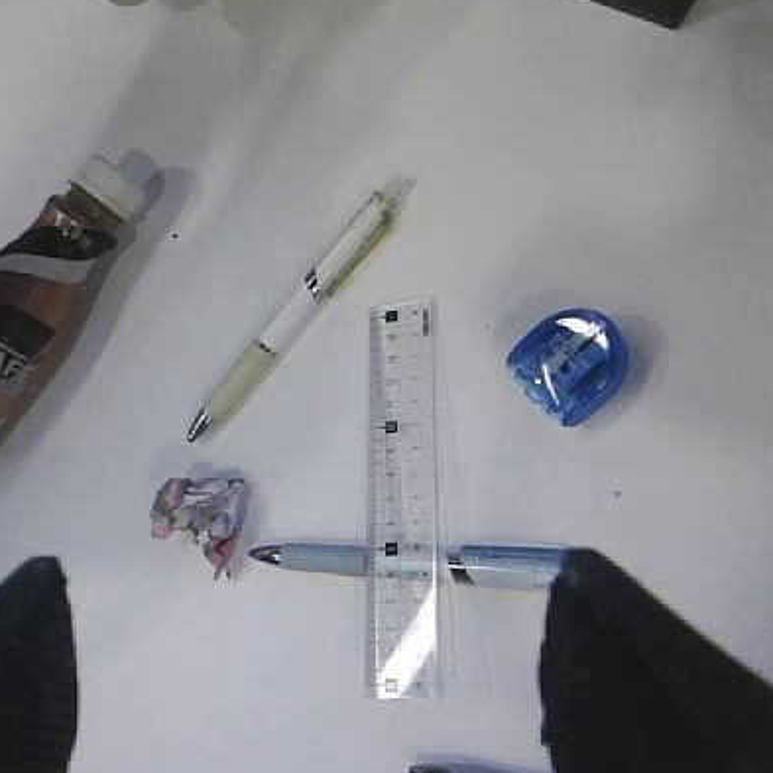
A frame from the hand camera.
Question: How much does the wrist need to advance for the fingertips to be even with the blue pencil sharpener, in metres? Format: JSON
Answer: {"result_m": 0.226}

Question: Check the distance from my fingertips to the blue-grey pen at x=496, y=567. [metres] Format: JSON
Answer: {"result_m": 0.252}

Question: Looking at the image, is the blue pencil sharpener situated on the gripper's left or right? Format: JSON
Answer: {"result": "right"}

